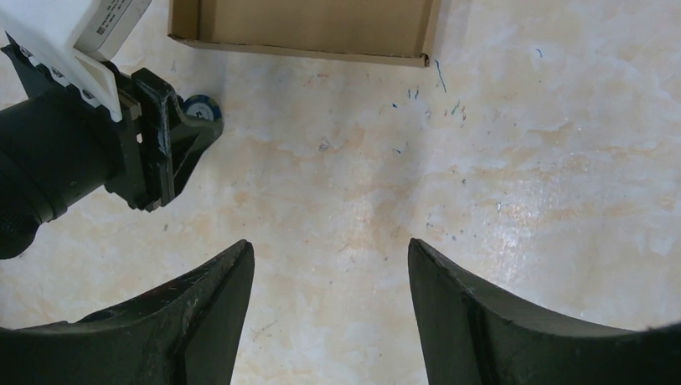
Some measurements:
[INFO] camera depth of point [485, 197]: 10 inches
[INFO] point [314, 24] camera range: 11 inches
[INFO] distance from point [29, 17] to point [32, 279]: 14 inches
